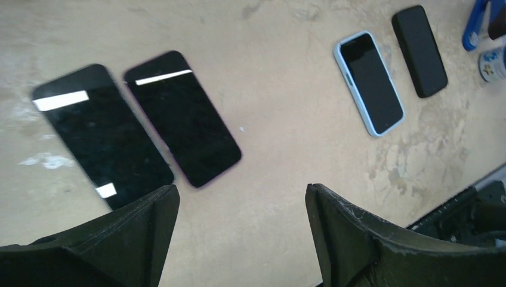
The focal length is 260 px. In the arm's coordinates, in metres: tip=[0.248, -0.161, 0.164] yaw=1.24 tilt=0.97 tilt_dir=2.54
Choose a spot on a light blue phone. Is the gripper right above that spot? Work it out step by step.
Light blue phone: pixel (357, 56)
Spot straight below the gripper: (201, 179)
Offset right in the image ≈ 0.219 m
Offset up in the image ≈ 0.175 m
Image right, in the arm's axes = (cos(yaw), sin(yaw)) = (cos(1.24), sin(1.24)) = (0.325, 0.946)
Image up, in the arm's axes = (-sin(yaw), cos(yaw)) = (-0.946, 0.325)
Move = offset right × image right + offset up × image up = 0.219 × (0.325, 0.946) + 0.175 × (-0.946, 0.325) = (-0.094, 0.264) m
Target = tip + move = (0.248, -0.161) + (-0.094, 0.264) = (0.154, 0.103) m
Length of the move = √((-0.094)² + 0.264²) = 0.280 m
Lined up (within 0.02 m)? 0.280 ≥ 0.02, so no
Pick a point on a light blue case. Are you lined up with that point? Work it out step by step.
Light blue case: pixel (339, 60)
Spot straight below the gripper: (201, 179)
Offset right in the image ≈ 0.190 m
Offset up in the image ≈ 0.166 m
Image right, in the arm's axes = (cos(yaw), sin(yaw)) = (cos(1.24), sin(1.24)) = (0.325, 0.946)
Image up, in the arm's axes = (-sin(yaw), cos(yaw)) = (-0.946, 0.325)
Move = offset right × image right + offset up × image up = 0.190 × (0.325, 0.946) + 0.166 × (-0.946, 0.325) = (-0.095, 0.234) m
Target = tip + move = (0.248, -0.161) + (-0.095, 0.234) = (0.153, 0.073) m
Length of the move = √((-0.095)² + 0.234²) = 0.253 m
Lined up (within 0.02 m)? 0.253 ≥ 0.02, so no
